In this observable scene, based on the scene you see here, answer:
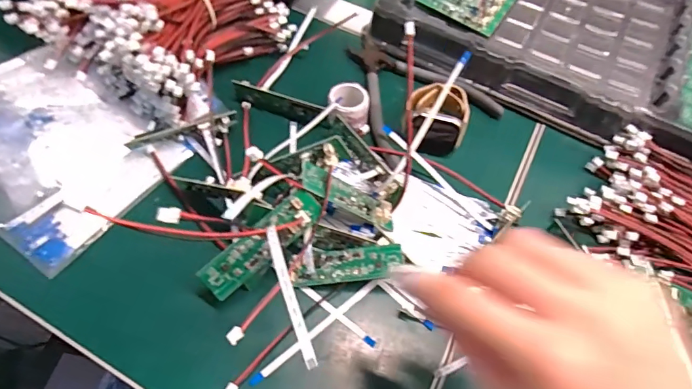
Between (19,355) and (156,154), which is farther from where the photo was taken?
(19,355)

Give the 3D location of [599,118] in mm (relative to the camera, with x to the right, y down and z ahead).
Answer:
(210, -63, 358)

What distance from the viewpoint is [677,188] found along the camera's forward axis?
0.315 metres

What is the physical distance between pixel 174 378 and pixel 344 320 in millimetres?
105

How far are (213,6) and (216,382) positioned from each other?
0.278 meters

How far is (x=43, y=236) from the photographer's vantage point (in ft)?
0.942

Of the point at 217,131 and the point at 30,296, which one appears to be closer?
the point at 30,296

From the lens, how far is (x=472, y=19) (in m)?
0.427

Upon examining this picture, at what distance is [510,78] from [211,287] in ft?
0.976

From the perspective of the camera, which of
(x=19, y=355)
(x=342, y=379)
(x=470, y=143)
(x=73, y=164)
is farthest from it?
(x=19, y=355)

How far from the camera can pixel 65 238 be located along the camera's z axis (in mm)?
288

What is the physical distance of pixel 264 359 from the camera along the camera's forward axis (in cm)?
26.1

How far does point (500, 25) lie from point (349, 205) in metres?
0.281

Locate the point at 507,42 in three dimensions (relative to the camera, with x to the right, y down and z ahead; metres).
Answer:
(0.159, -0.150, 0.425)

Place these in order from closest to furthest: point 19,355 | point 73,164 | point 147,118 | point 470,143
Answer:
point 73,164 < point 147,118 < point 470,143 < point 19,355

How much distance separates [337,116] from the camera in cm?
33.7

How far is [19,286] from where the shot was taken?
268 millimetres

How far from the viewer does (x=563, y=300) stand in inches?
5.82

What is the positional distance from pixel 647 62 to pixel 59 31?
505 millimetres

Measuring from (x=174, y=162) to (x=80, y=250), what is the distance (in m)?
0.087

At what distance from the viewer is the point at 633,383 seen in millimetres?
140

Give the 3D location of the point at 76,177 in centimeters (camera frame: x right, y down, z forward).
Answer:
(-19.2, -1.2, 30.7)

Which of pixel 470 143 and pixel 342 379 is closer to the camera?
pixel 342 379
